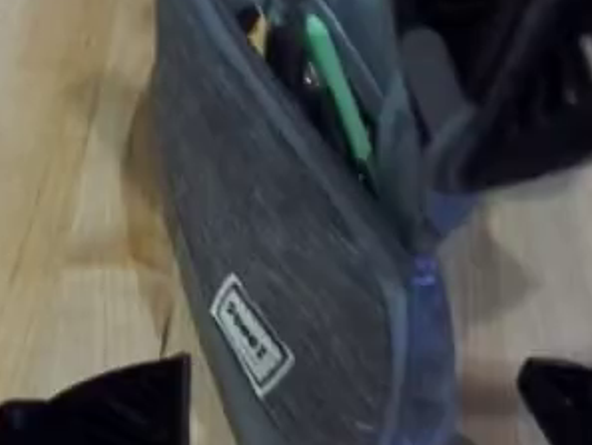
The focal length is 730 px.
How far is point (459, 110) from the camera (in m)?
0.148
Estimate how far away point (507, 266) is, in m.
0.308
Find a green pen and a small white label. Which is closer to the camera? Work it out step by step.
Green pen: at (321, 48), depth ≈ 30.4 cm
Small white label: at (264, 352), depth ≈ 24.1 cm
Compare the depths: 24.1 < 30.4
Closer to the camera: small white label
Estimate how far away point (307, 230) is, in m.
0.214
